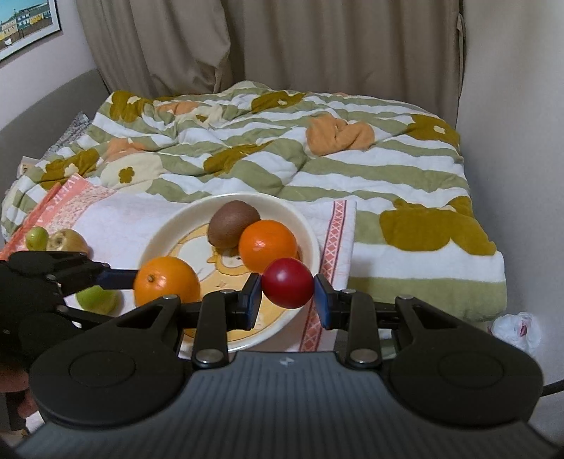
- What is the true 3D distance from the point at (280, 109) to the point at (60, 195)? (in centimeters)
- Approx. 84.0cm
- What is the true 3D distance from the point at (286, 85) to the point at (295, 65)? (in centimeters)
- Approx. 13.1cm
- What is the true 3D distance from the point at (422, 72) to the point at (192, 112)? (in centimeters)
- Approx. 109.2cm
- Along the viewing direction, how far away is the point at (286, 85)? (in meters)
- Approx. 1.290m
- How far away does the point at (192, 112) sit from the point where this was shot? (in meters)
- Approx. 1.036m
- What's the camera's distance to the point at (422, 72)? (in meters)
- Approx. 1.004m
